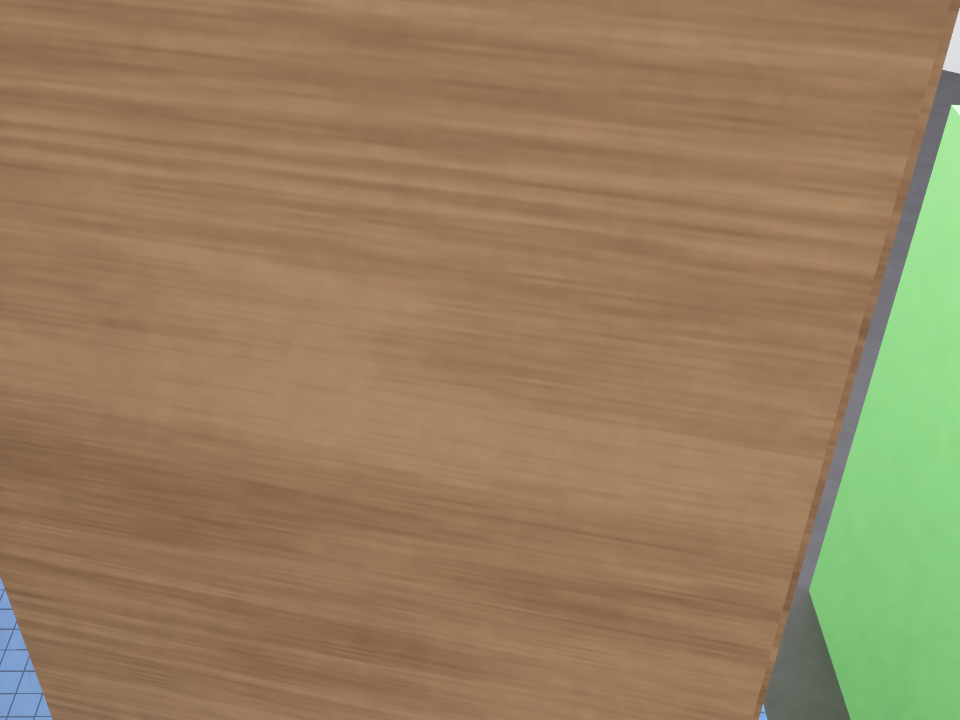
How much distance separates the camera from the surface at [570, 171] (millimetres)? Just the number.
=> 249
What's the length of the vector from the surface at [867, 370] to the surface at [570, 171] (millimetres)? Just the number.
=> 2040
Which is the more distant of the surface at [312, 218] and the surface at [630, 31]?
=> surface at [312, 218]
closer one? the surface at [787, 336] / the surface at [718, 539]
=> surface at [787, 336]
